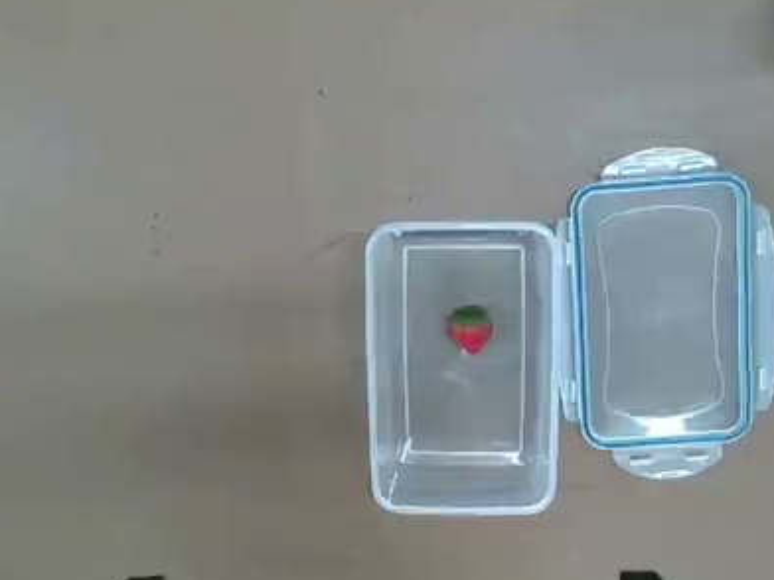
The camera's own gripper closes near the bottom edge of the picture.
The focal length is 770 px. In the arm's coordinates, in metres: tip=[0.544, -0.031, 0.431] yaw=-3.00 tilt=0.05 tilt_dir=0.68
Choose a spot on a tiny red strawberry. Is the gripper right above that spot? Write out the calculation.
Tiny red strawberry: at (470, 330)
Going straight down, the gripper lands at: (459, 303)
Error right in the picture: about 0.009 m
Error up in the picture: about -0.017 m
Picture right, in the arm's axes = (cos(yaw), sin(yaw)) = (cos(-3.00), sin(-3.00)) = (-0.990, -0.141)
Picture up, in the arm's axes = (-sin(yaw), cos(yaw)) = (0.141, -0.990)
Move = error right * picture right + error up * picture up = 0.009 * (-0.990, -0.141) + (-0.017) * (0.141, -0.990) = (-0.011, 0.016) m
Target = tip + move = (0.544, -0.031) + (-0.011, 0.016) = (0.533, -0.015) m
Distance to move = sqrt((-0.011)^2 + 0.016^2) = 0.019 m
Lined up (within 0.02 m)? 0.019 < 0.02, so yes
